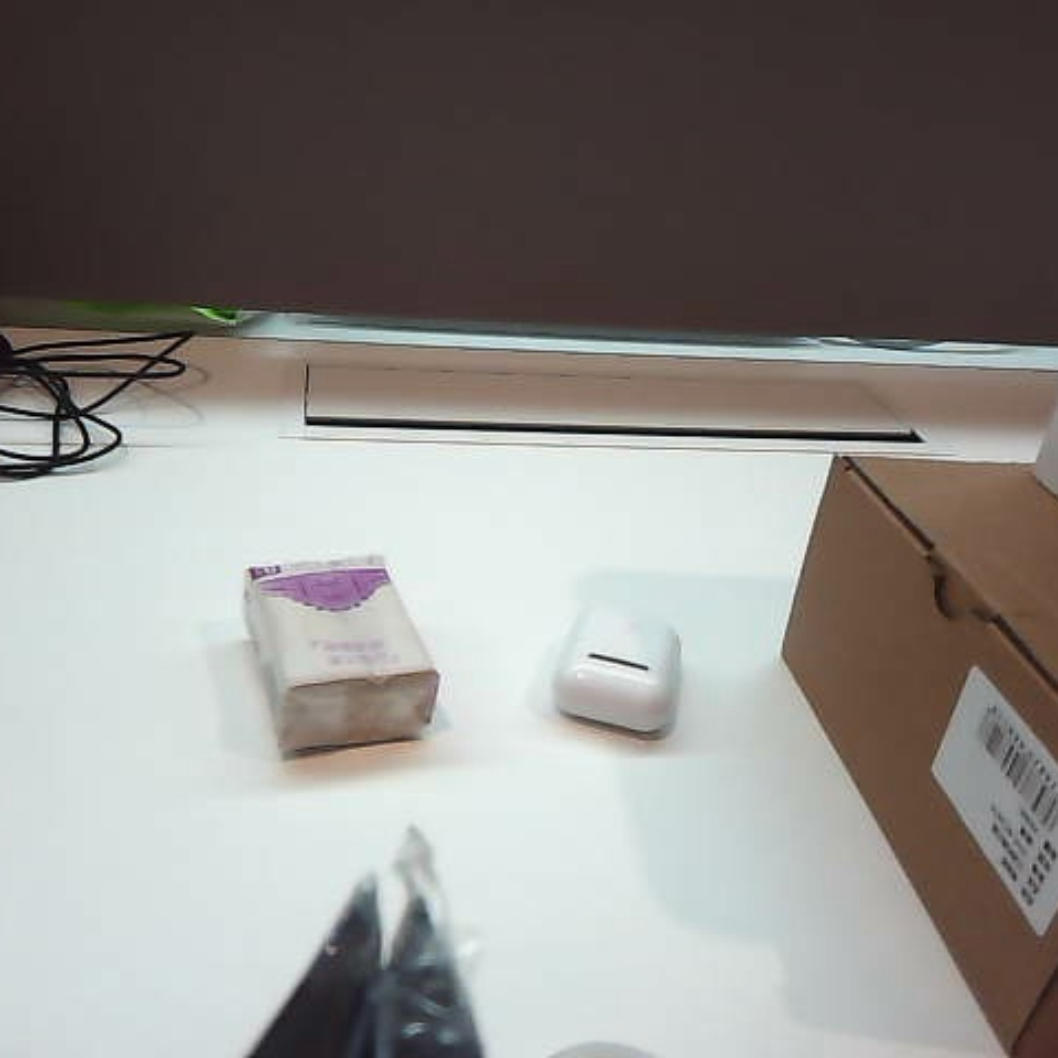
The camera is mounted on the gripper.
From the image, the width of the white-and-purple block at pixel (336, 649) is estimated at 0.05 m.
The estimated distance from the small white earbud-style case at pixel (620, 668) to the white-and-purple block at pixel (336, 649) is 0.10 m.
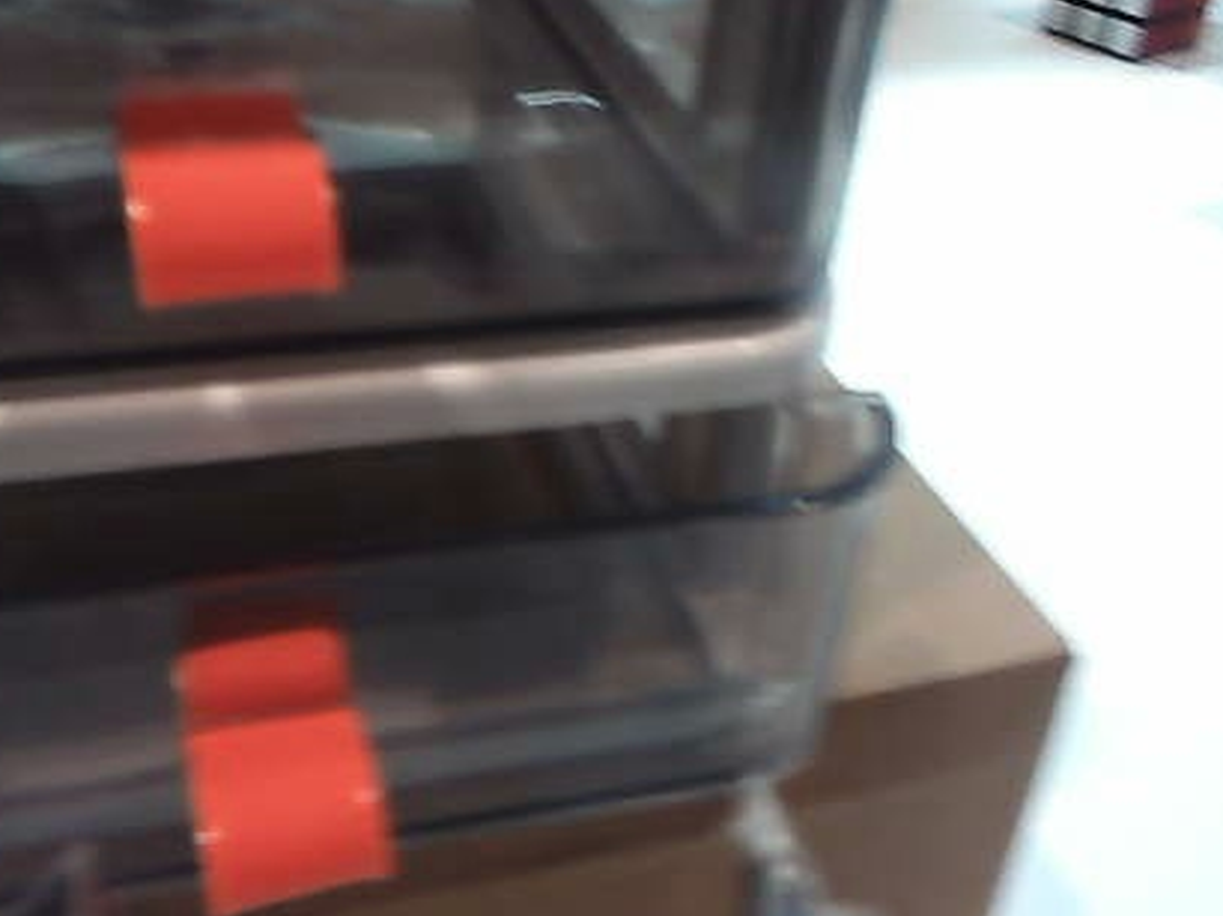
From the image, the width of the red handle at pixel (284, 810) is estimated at 0.02 m.
